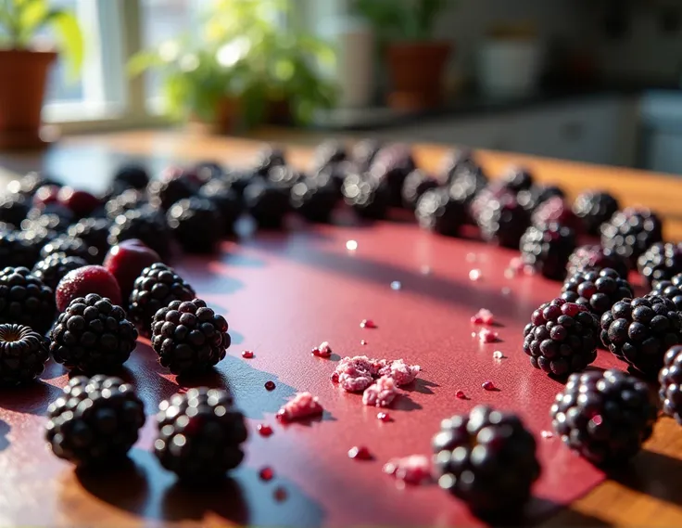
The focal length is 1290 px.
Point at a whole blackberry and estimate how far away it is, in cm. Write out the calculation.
Position in the image: (486, 460)
Edge pixels: (448, 418), (525, 502)
Span in the image = √((525 - 448)² + (502 - 418)²) = 114 px
Real span ≈ 2.3 cm
Distance from the camera = focal length · real span / span in the image = 1290 · 2.3 / 114 = 26.0 cm
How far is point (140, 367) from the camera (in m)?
0.34
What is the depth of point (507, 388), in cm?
32.6
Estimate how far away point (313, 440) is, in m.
0.29
